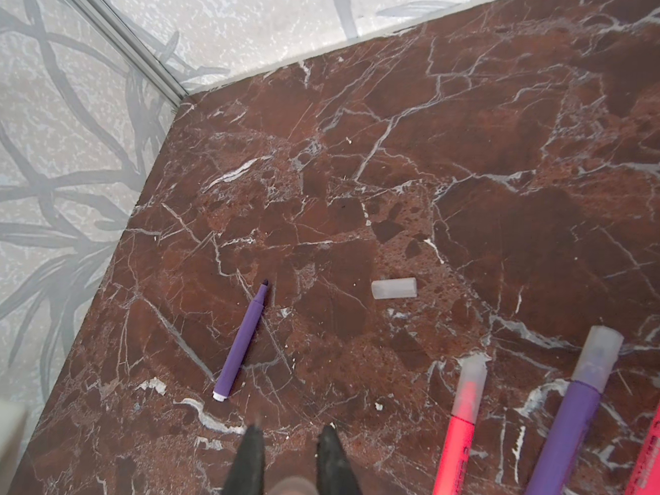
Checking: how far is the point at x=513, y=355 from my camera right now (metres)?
0.260
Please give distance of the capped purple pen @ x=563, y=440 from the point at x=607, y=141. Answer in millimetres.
212
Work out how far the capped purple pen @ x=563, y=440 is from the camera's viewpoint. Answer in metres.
0.223
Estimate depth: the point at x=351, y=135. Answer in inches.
16.2
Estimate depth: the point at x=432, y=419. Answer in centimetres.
26.3
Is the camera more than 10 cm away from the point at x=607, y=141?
yes
